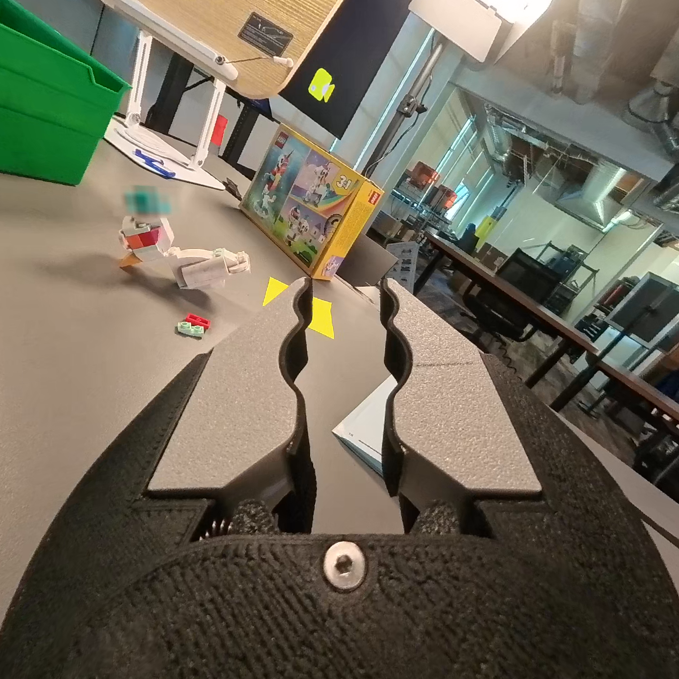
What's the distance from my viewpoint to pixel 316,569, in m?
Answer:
0.053 meters.
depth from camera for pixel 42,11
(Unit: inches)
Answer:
78.2 inches.
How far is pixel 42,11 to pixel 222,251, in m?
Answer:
2.977 meters.
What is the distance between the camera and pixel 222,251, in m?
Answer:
0.284 meters.
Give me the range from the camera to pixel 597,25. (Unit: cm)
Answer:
272.0 centimeters.
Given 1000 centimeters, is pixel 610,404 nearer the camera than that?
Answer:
Yes.
